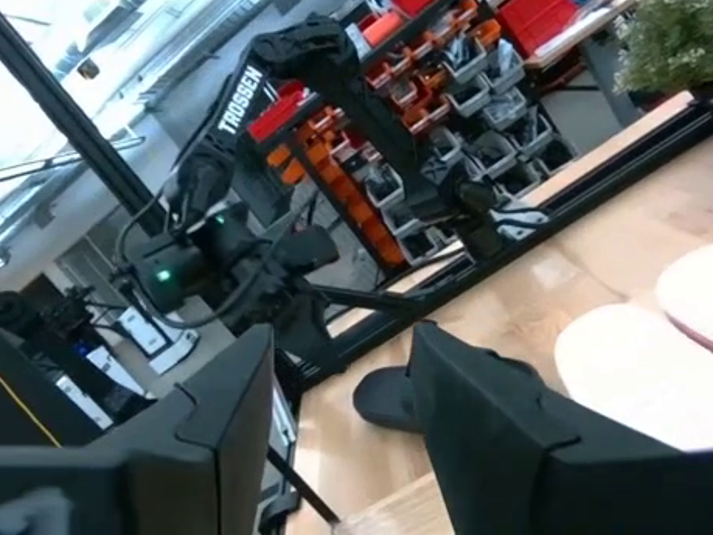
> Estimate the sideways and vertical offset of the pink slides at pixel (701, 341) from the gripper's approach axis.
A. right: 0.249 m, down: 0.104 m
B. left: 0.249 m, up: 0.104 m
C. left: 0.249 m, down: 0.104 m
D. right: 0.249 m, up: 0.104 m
A
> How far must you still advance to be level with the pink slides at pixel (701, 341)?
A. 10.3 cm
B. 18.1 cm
B
